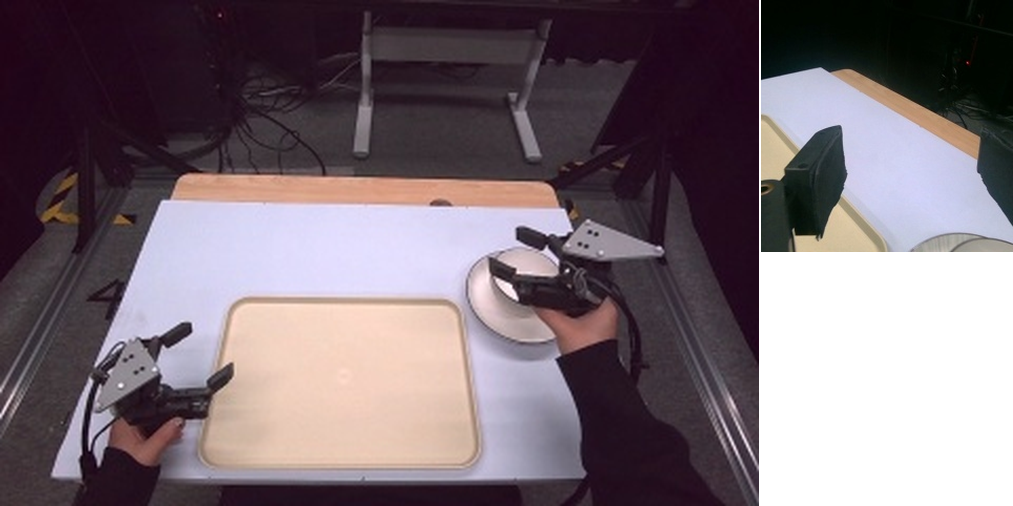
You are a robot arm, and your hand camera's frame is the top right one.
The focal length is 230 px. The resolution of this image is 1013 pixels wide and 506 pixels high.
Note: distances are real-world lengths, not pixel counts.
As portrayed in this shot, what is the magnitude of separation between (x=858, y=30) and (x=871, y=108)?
90.9cm

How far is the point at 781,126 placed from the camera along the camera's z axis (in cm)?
44.0

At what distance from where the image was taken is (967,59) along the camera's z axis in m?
2.017

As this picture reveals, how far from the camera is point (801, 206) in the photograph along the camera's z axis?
6.8cm

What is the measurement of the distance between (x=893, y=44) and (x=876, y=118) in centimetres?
122.3

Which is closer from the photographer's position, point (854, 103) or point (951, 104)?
point (854, 103)

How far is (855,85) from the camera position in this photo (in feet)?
2.161

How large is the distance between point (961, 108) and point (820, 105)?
1.683 m

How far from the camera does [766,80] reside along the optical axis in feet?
1.969

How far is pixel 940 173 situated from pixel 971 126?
4.995 ft

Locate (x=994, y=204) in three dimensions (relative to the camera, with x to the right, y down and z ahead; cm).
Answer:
(15.3, 11.1, 32.0)

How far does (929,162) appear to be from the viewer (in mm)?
384

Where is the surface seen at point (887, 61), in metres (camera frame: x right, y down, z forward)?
(0.004, -0.453, 1.602)

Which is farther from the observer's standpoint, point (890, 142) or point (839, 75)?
point (839, 75)

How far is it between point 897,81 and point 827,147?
1721mm

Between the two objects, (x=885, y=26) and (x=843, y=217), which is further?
(x=885, y=26)

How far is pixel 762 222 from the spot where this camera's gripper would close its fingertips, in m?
0.073

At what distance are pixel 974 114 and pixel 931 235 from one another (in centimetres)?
180.9

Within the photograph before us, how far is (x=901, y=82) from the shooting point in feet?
5.825

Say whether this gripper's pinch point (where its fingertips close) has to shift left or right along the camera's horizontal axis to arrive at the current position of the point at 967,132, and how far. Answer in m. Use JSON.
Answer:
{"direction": "right", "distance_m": 0.165}

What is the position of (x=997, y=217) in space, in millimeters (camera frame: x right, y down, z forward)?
(148, 123, 301)

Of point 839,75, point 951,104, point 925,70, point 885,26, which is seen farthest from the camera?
point 951,104

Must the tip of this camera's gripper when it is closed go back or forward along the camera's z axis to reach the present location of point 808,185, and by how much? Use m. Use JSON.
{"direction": "back", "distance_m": 0.046}

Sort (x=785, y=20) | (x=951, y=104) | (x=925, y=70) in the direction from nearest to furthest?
1. (x=785, y=20)
2. (x=925, y=70)
3. (x=951, y=104)

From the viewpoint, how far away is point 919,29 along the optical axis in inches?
61.82

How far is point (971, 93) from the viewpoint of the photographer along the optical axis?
214.6 centimetres

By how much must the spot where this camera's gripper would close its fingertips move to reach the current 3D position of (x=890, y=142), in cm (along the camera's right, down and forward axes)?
(-0.4, 2.4, 31.1)
